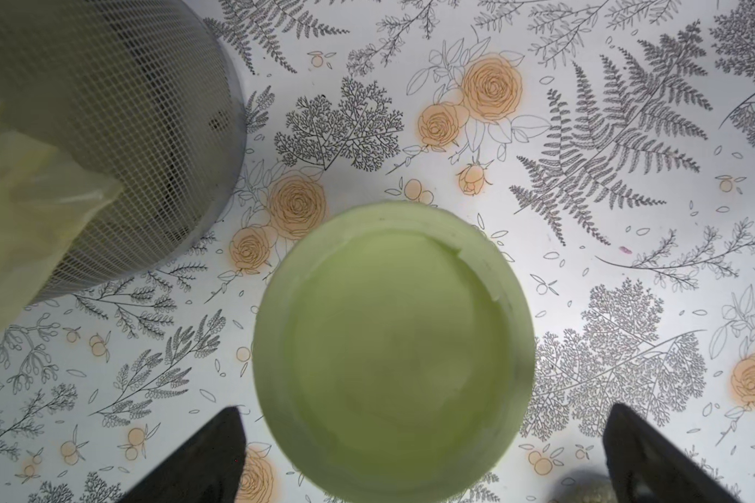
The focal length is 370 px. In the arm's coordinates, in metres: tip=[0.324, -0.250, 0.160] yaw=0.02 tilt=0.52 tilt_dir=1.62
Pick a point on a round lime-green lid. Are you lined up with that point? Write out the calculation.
Round lime-green lid: pixel (393, 352)
Spot straight below the gripper: (421, 400)
Gap right in the image ≈ -0.008 m
Gap up in the image ≈ 0.013 m
Image right, in the arm's axes = (cos(yaw), sin(yaw)) = (cos(0.02), sin(0.02)) = (1.000, 0.020)
Image up, in the arm's axes = (-sin(yaw), cos(yaw)) = (-0.020, 1.000)
Move = gap right × image right + gap up × image up = -0.008 × (1.000, 0.020) + 0.013 × (-0.020, 1.000) = (-0.008, 0.013) m
New position = tip + move = (0.324, -0.250) + (-0.008, 0.013) = (0.316, -0.237) m
Length of the move = √((-0.008)² + 0.013²) = 0.015 m
Lined up (within 0.02 m)? 0.015 < 0.02, so yes
